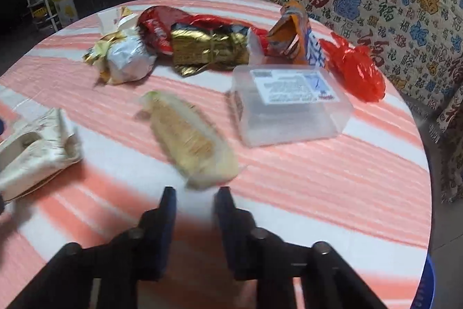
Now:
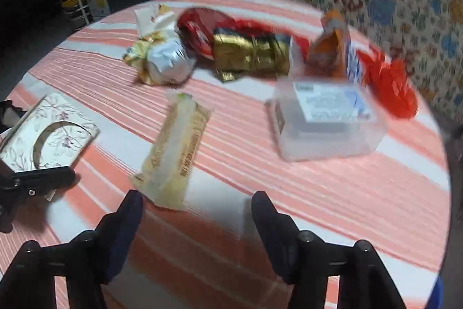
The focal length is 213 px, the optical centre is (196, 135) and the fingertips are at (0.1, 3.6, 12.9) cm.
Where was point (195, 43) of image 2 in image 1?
[153, 40]
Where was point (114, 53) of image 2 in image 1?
[79, 57]
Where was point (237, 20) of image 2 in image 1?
[195, 15]
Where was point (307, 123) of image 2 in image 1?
[265, 107]
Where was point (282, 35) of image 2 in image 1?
[239, 26]
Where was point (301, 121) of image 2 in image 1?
[260, 105]
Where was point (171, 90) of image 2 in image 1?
[133, 88]
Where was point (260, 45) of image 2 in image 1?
[217, 37]
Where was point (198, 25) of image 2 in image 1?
[156, 22]
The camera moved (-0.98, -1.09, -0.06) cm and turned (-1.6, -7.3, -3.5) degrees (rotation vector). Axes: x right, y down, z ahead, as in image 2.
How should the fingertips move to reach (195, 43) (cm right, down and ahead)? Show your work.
Match in image 1: (153, 40)
Lens distortion: too large to triangulate
Depth ≈ 18.7 cm
Right of the camera ≈ -0.1 cm
Down from the camera ≈ -8.6 cm
Offset = (right, down, depth) - fingertips = (-0.1, -8.6, 18.7) - (0.1, 3.6, 12.9) = (-0.2, -12.2, 5.8) cm
Between the fingers? no
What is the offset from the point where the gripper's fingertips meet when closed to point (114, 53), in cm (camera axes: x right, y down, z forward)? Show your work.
Match in image 1: (79, 57)
Lens distortion: too large to triangulate
Depth ≈ 27.0 cm
Right of the camera ≈ -11.5 cm
Down from the camera ≈ -11.5 cm
Offset = (right, down, depth) - fingertips = (-11.5, -11.5, 27.0) - (0.1, 3.6, 12.9) = (-11.6, -15.1, 14.1) cm
Between the fingers? no
